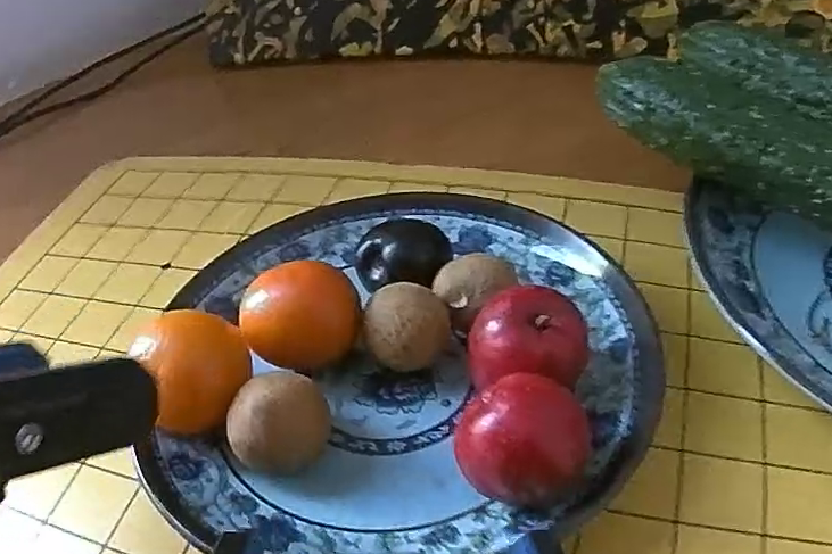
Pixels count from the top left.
If a tool must reach the brown fruit at x=405, y=316 from the side not facing the orange at x=197, y=362, is that right or left, from the camera's view?
A: right
B: left
A

Which way should a virtual pan shift the view, right or left, so that the orange at x=197, y=362 drifts toward the edge?
A: left
B: right
B

If someone said the tan round fruit at x=279, y=419 is to the right of the brown fruit at x=405, y=316 in this photo, would they be right?
A: no
B: yes
A

Does hugging the left side of the frame give more or less clearance from the tan round fruit at x=279, y=419 than hugging the right side?
A: more
B: less
B

